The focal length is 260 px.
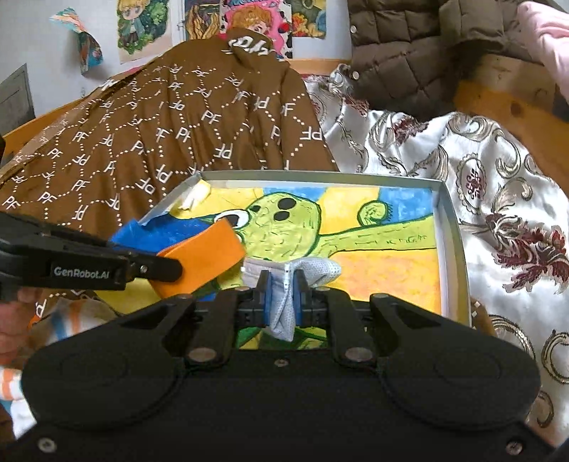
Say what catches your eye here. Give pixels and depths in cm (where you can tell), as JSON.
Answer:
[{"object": "band", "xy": [203, 259]}, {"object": "folded grey-white face mask", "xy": [313, 269], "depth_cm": 14.5}]

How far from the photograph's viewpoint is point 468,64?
28.4 centimetres

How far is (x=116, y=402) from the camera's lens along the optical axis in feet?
0.122

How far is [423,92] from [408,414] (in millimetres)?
456

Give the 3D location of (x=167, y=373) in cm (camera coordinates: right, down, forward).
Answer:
(-2.7, 3.1, 4.8)

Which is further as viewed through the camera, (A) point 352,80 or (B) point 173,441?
(A) point 352,80

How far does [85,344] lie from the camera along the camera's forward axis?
5.1 cm

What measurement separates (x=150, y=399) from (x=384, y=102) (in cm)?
50.2

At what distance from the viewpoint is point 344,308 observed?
89 mm

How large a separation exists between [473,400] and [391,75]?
0.471 metres

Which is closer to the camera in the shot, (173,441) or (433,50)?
(173,441)

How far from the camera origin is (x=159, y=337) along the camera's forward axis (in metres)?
0.061

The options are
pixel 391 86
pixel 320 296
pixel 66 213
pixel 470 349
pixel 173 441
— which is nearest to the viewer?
pixel 173 441

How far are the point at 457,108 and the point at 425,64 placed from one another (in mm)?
88

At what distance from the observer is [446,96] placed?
0.335m

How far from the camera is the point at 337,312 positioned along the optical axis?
0.086 m

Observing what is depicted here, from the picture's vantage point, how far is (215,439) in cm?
3.5

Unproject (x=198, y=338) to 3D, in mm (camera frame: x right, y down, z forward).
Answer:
(-25, 28, 65)
